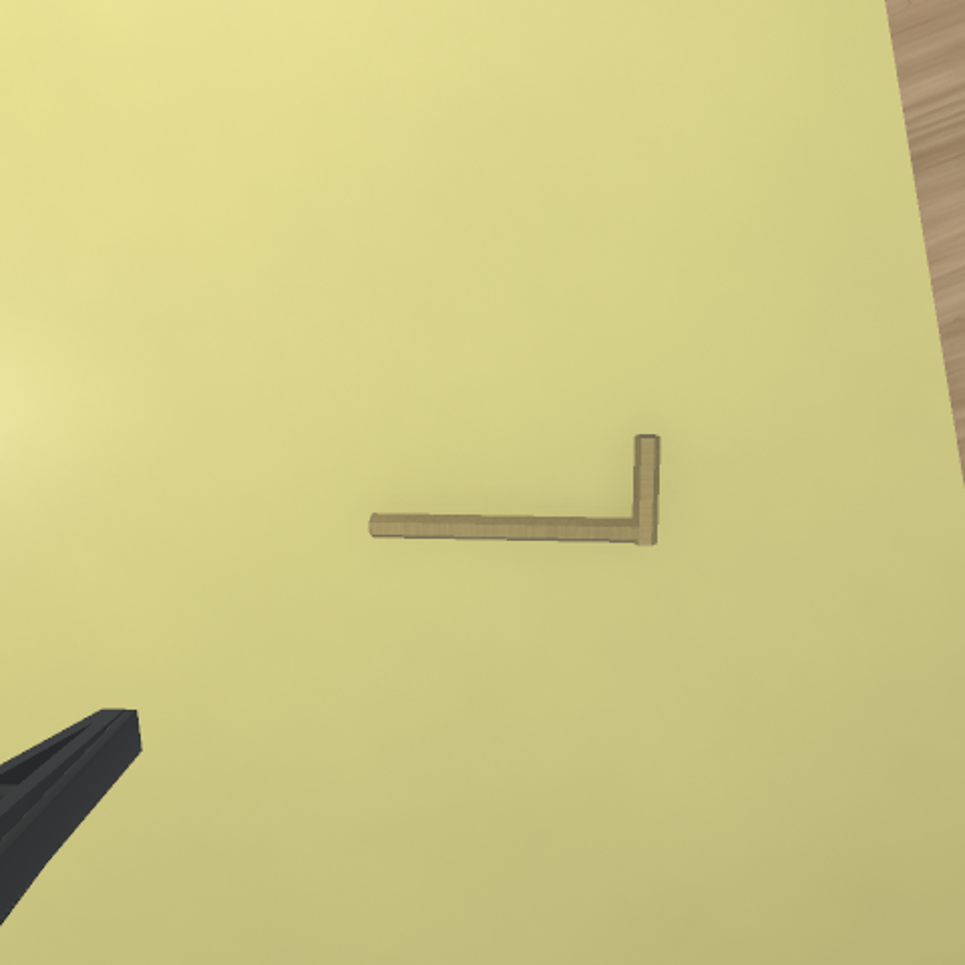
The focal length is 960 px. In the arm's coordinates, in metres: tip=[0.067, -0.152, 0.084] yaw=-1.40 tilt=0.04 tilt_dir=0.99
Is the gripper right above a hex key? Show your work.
Hex key: pixel (545, 525)
Spot straight below the gripper: (610, 445)
Error right in the image ~ -0.019 m
Error up in the image ~ -0.021 m
Image right, in the arm's axes = (cos(yaw), sin(yaw)) = (cos(-1.40), sin(-1.40)) = (0.170, -0.985)
Image up, in the arm's axes = (-sin(yaw), cos(yaw)) = (0.985, 0.170)
Move = error right * image right + error up * image up = -0.019 * (0.170, -0.985) + (-0.021) * (0.985, 0.170) = (-0.024, 0.015) m
Goal = tip + move = (0.067, -0.152) + (-0.024, 0.015) = (0.043, -0.137) m
Distance to move = sqrt((-0.024)**2 + 0.015**2) = 0.028 m
Lined up (within 0.02 m)? 0.028 >= 0.02, so no
